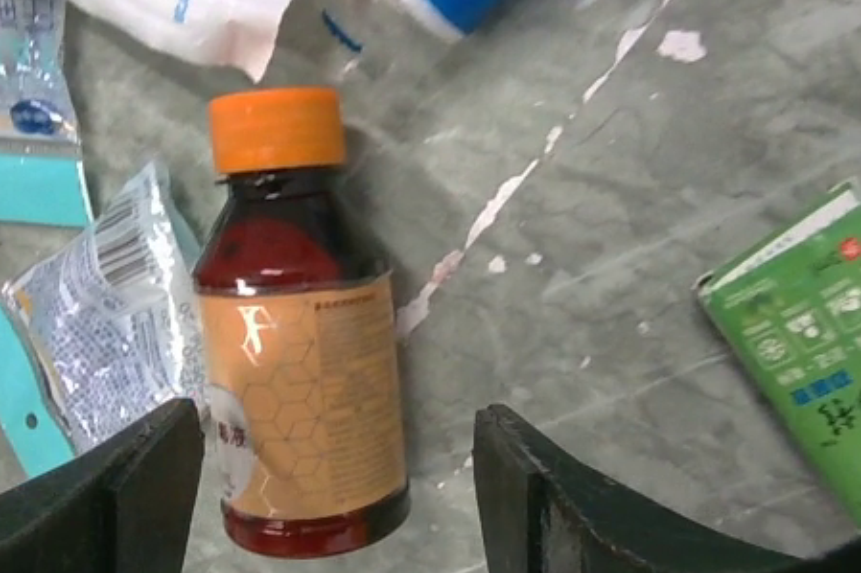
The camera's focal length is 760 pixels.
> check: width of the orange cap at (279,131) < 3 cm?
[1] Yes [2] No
1
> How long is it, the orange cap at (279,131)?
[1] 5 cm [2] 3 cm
2
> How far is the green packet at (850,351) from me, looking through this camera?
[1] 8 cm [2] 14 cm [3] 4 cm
2
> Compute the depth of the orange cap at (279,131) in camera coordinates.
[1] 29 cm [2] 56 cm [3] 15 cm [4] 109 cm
3
